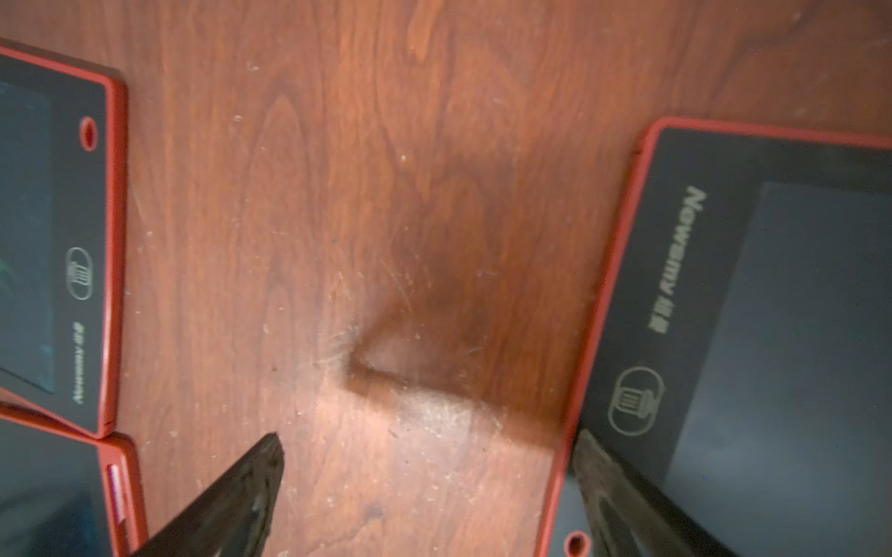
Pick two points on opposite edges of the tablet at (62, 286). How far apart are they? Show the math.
Actual size ≈ 13.9 cm
Edges: (62, 64), (62, 422)
Apparent size = 422 - 64 = 358 px
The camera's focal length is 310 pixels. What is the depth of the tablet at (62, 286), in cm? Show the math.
Depth = focal length · actual size / apparent size = 310 · 13.9 / 358 = 12.0 cm
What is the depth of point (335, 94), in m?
0.096
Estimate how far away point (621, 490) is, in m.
0.076
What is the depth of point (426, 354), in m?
0.105
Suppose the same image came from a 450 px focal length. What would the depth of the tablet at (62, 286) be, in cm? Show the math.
Depth = focal length · actual size / apparent size = 450 · 13.9 / 358 = 17.5 cm
